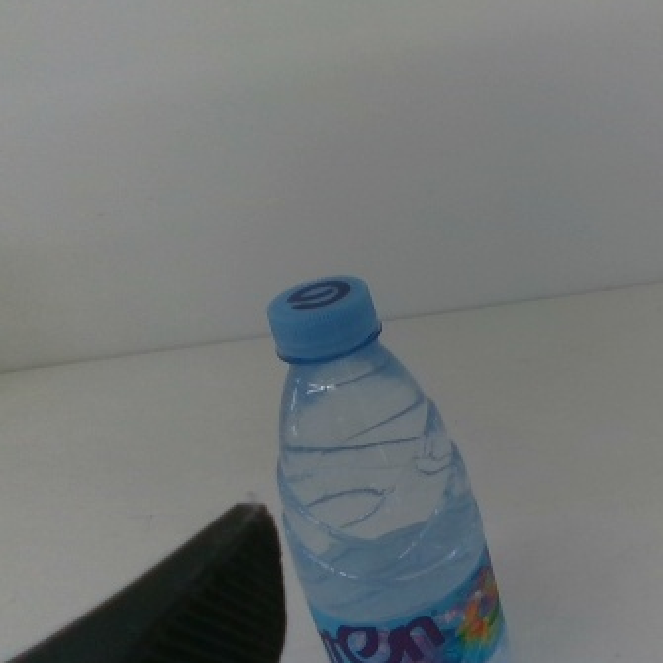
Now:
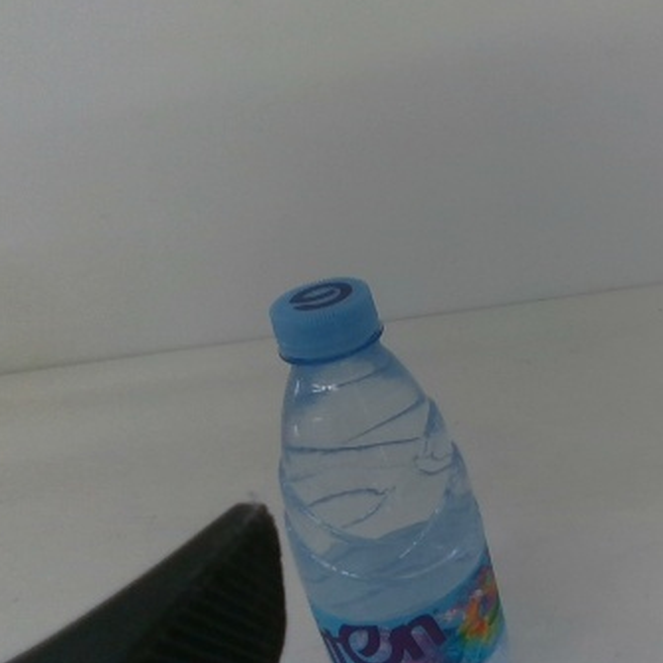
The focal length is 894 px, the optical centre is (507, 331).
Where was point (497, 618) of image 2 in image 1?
[497, 619]
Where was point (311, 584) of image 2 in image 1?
[310, 585]
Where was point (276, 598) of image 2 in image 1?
on the gripper
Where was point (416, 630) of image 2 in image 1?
[415, 631]
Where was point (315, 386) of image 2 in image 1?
[313, 386]
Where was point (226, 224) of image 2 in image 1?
[224, 223]
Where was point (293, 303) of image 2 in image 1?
[291, 302]
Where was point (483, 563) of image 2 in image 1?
[483, 563]
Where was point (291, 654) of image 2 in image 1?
[291, 654]
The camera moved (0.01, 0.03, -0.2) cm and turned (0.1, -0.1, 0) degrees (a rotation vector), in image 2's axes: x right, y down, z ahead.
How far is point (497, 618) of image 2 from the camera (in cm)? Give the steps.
Same point in image 1: (497, 619)
Lens distortion: small
With the camera's turn undone = (497, 619) rotated by (-0.1, 0.1, 0) degrees = (499, 621)
Shift in y = 621 - 618 = 3 px, too small to triangulate
Depth by eye ≈ 32.2 cm
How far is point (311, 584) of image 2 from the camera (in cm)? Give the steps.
Same point in image 1: (310, 585)
Lens distortion: small
With the camera's turn undone = (310, 585) rotated by (-0.1, 0.1, 0) degrees = (312, 587)
Shift in y = 587 - 584 = 3 px, too small to triangulate
Depth by eye ≈ 29.2 cm
